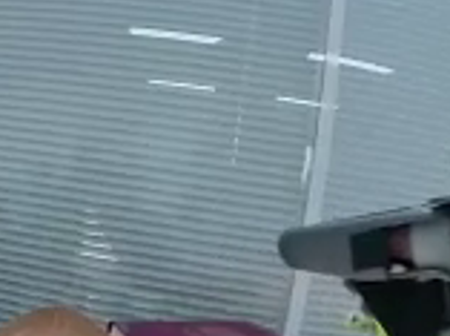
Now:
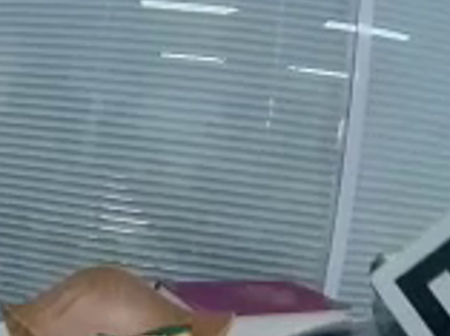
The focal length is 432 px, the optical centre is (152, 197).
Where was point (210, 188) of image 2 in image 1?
[178, 219]
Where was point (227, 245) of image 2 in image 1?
[194, 277]
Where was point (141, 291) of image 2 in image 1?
[90, 333]
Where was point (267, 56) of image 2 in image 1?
[239, 87]
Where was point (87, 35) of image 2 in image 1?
[60, 63]
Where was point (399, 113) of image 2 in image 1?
[371, 147]
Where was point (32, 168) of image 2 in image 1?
[2, 193]
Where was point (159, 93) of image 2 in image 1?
[129, 122]
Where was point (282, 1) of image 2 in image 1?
[255, 33]
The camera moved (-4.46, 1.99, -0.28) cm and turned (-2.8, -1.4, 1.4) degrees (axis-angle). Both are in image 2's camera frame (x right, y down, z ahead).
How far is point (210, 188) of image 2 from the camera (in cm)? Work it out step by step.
In image 1: (178, 219)
Lens distortion: small
Without the rotation = (178, 219) rotated by (2.8, 1.4, -1.4) degrees = (189, 197)
Disparity in x = 189 - 210 = -21 px
Pixels from centre = 189 - 152 = 37 px
Depth = (focal length * move right - pixels from centre * move ahead) / disparity = (432 * (-4.46) - 37 * (-0.28)) / (-21) = (-1926.72 - (-10.36)) / (-21) = -1916.36 / (-21) = 91.3 cm
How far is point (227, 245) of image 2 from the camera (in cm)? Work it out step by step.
In image 1: (194, 277)
Lens distortion: small
Without the rotation = (194, 277) rotated by (2.8, 1.4, -1.4) degrees = (206, 254)
Disparity in x = 206 - 227 = -21 px
Pixels from centre = 206 - 152 = 54 px
Depth = (focal length * move right - pixels from centre * move ahead) / disparity = (432 * (-4.46) - 54 * (-0.28)) / (-21) = (-1926.72 - (-15.12)) / (-21) = -1911.6 / (-21) = 91.0 cm
